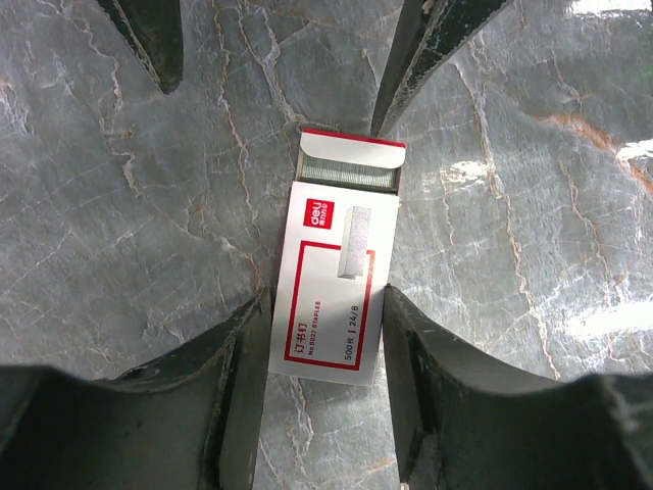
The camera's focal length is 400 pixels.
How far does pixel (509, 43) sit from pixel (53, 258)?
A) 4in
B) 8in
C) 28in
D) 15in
B
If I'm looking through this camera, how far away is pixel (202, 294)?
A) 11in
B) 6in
B
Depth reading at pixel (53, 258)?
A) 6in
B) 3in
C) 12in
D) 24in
A
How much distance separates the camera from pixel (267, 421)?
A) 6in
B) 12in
A
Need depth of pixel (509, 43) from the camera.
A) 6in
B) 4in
A
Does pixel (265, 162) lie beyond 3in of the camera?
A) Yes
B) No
A
